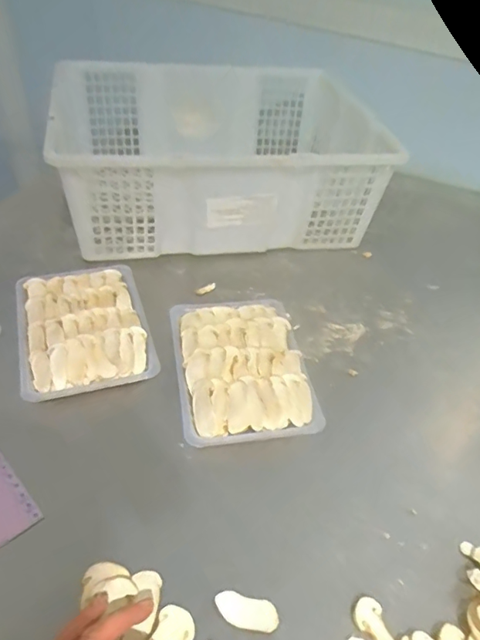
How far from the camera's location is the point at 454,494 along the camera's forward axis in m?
0.502

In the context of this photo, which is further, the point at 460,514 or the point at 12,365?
the point at 12,365

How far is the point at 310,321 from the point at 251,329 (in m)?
0.095

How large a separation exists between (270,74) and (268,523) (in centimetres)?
72.5

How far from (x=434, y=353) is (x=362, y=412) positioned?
0.509ft

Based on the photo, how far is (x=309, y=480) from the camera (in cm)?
49.4

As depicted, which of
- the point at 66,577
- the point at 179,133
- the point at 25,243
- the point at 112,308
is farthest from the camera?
the point at 179,133

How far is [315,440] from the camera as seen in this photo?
0.520 m

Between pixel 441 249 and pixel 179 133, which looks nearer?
pixel 441 249

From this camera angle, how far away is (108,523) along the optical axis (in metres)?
0.452

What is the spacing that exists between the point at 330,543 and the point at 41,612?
0.805 ft

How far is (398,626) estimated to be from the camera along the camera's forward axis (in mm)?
414

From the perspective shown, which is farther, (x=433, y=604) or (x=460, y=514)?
(x=460, y=514)

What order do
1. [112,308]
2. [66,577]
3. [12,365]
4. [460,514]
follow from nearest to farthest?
[66,577] < [460,514] < [12,365] < [112,308]

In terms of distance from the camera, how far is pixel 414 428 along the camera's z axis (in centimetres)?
55.1

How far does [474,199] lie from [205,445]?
693 millimetres

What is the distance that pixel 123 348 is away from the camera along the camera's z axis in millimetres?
573

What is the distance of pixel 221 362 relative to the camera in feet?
1.866

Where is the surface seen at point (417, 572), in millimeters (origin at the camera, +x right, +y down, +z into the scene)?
(156, 222, 448)

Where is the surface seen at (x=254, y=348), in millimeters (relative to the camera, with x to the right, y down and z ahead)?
(16, 32, 588)

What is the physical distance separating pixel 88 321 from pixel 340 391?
300 millimetres

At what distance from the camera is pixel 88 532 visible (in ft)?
1.463

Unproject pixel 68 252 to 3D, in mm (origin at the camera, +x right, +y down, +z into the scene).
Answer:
(-259, -102, 770)
